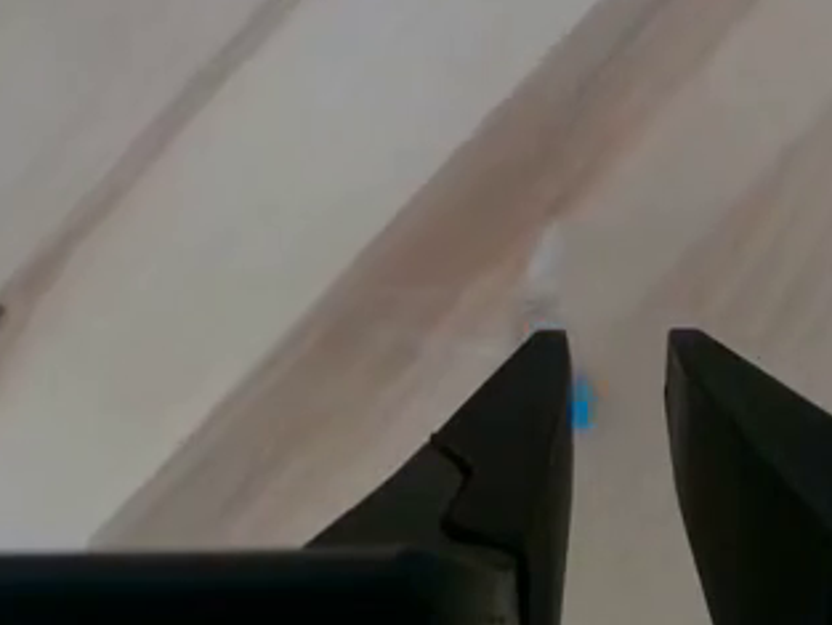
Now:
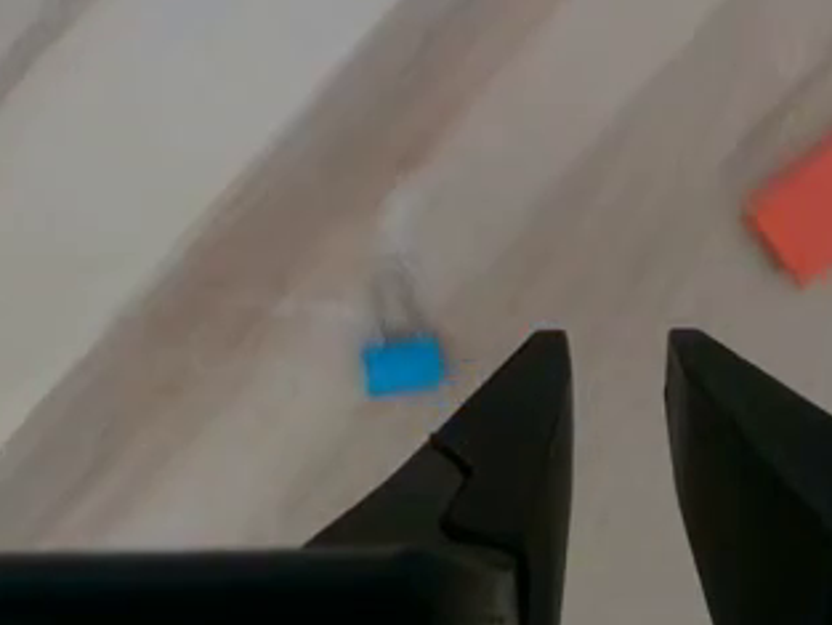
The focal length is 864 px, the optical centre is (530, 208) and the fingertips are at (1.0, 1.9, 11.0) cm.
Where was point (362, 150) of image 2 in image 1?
[515, 193]
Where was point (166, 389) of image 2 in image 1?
[318, 416]
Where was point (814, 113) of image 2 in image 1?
out of view
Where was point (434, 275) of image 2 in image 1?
[579, 318]
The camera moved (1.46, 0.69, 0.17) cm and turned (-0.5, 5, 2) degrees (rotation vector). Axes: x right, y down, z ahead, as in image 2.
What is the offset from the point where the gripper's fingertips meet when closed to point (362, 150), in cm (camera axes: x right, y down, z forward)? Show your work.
Match in image 1: (515, 193)
Lens distortion: small
Corrected for the turn = (515, 193) rotated by (0.5, -5, -2) degrees = (439, 187)
Parallax in x = 439 - 362 = 77 px
Pixels from centre = 439 - 530 = -91 px
Depth = (focal length * move right - pixels from centre * move ahead) / parallax = (864 * 1.46 - (-91) * 0.17) / 77 = (1261.44 - (-15.47)) / 77 = 1276.91 / 77 = 16.6 cm
Right of the camera = (x - centre x) * depth / focal length = (362 - 530) * 16.6 / 864 = -3.2 cm
Down from the camera = (y - centre y) * depth / focal length = (150 - 208) * 16.6 / 864 = -1.1 cm
From the fingertips = (right, down, depth) - fingertips = (-3.2, -1.1, 16.6) - (1.0, 1.9, 11.0) = (-4.2, -3.0, 5.6) cm
Between the fingers? no
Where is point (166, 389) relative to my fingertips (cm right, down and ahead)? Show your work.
Match in image 1: (318, 416)
Lens distortion: small
Corrected for the turn = (318, 416) rotated by (0.5, -5, -2) degrees = (244, 422)
Parallax in x = 244 - 166 = 78 px
Pixels from centre = 244 - 530 = -286 px
Depth = (focal length * move right - pixels from centre * move ahead) / parallax = (864 * 1.46 - (-286) * 0.17) / 78 = (1261.44 - (-48.62)) / 78 = 1310.06 / 78 = 16.8 cm
Right of the camera = (x - centre x) * depth / focal length = (166 - 530) * 16.8 / 864 = -7.1 cm
Down from the camera = (y - centre y) * depth / focal length = (389 - 208) * 16.8 / 864 = 3.5 cm
From the fingertips = (right, down, depth) - fingertips = (-7.1, 3.5, 16.8) - (1.0, 1.9, 11.0) = (-8.1, 1.6, 5.8) cm
Between the fingers? no
